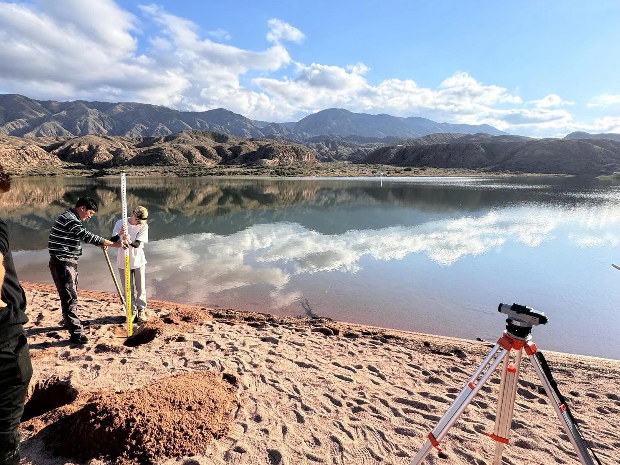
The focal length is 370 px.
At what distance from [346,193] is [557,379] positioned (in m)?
35.7

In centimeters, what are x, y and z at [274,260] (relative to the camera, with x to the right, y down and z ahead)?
(-127, 97, 1251)

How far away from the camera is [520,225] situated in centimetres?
2104

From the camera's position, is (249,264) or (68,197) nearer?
(249,264)

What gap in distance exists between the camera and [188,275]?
35.0ft

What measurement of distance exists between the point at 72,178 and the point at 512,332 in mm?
77627

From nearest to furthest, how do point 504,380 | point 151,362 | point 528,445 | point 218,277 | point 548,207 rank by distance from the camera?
point 504,380 < point 528,445 < point 151,362 < point 218,277 < point 548,207

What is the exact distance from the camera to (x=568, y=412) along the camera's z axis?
8.90ft

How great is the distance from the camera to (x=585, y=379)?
5504 mm

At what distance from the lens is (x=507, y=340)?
8.87 feet

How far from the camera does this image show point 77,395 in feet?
12.9

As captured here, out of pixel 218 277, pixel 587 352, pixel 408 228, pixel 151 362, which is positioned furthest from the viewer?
pixel 408 228

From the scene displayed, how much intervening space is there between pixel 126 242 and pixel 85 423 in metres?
3.13

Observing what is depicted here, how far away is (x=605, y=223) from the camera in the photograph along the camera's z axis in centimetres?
2264

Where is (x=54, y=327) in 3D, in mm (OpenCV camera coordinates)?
(-4374, 1630, 5959)

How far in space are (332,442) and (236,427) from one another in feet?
3.19

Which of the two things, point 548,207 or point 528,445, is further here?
point 548,207

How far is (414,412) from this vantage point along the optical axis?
13.8 ft

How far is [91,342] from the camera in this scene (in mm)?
5503

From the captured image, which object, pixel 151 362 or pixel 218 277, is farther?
pixel 218 277

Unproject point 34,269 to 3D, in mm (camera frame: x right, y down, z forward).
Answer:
(-8674, 1166, 10922)

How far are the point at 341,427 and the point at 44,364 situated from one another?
3.94m

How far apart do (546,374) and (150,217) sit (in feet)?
71.2
